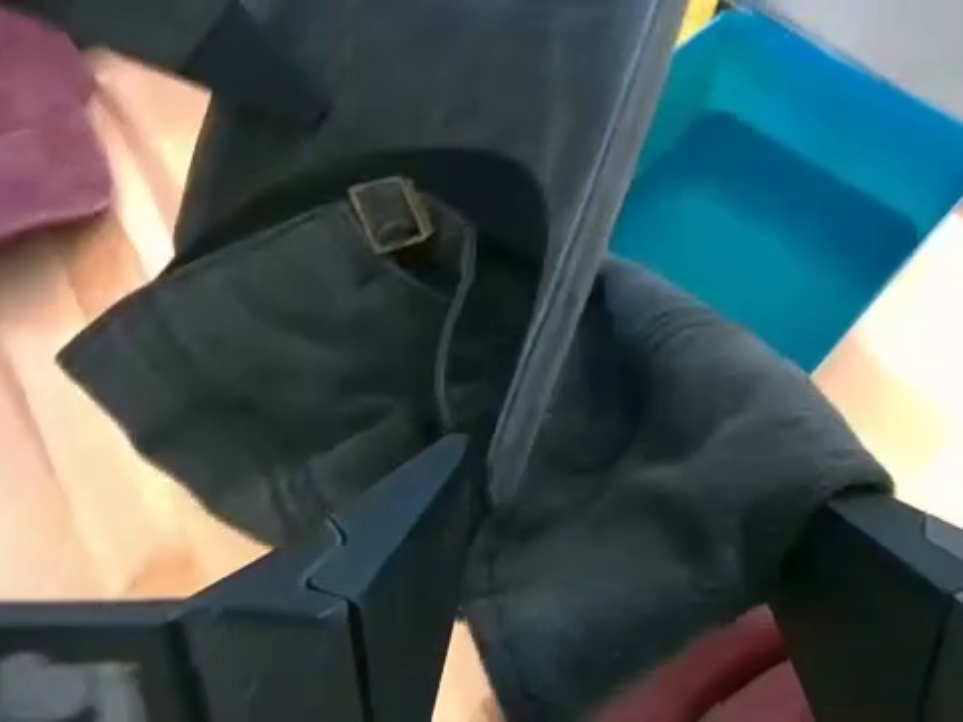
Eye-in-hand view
- Are the jaws nearer the blue bin at (807,169) or the buckle at (392,213)?
= buckle
